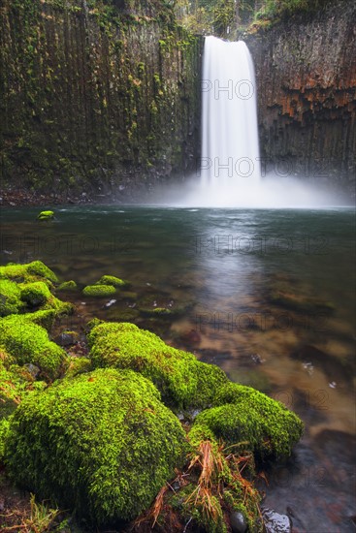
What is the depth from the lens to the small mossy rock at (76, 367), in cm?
376.5
